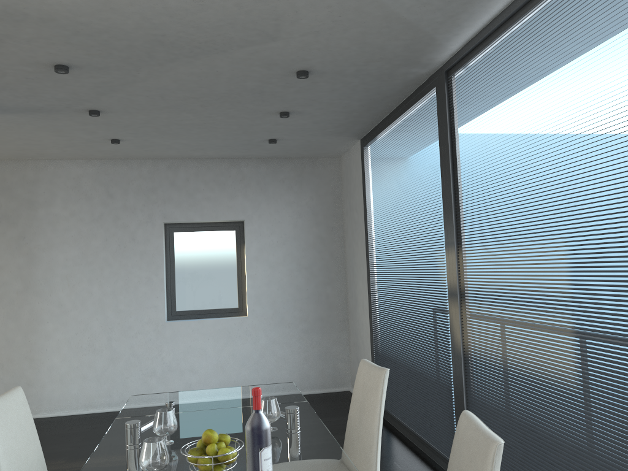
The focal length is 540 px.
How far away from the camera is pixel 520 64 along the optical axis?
2.72 m

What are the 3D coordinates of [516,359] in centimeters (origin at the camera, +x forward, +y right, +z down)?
(285, 106, 65)

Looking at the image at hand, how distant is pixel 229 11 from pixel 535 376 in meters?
2.32

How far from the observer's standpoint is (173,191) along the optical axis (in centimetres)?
605

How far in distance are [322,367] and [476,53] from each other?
161 inches

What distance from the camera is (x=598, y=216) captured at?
2155 mm

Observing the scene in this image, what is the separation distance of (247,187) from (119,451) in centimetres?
431

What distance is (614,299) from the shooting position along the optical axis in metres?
2.10

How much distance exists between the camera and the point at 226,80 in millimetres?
3659

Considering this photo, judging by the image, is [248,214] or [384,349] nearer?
[384,349]

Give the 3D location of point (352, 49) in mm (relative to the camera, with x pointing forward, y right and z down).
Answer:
(3227, 227, -1104)

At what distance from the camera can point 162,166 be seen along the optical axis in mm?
6044

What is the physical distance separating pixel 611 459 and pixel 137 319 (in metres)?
4.85

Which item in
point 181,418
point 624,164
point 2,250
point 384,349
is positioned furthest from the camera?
point 2,250

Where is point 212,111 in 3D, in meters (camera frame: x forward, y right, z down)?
(4.35, -0.81, -0.99)

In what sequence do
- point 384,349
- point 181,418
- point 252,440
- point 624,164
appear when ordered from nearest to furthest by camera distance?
point 252,440, point 624,164, point 181,418, point 384,349

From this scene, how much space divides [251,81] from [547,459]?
283 centimetres

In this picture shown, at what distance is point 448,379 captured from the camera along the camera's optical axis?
3624 millimetres

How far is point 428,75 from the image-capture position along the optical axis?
3.74 m

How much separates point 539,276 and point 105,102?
10.5 ft

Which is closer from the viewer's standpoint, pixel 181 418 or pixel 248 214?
pixel 181 418

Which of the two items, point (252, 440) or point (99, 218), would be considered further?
point (99, 218)

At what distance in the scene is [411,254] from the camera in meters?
4.26
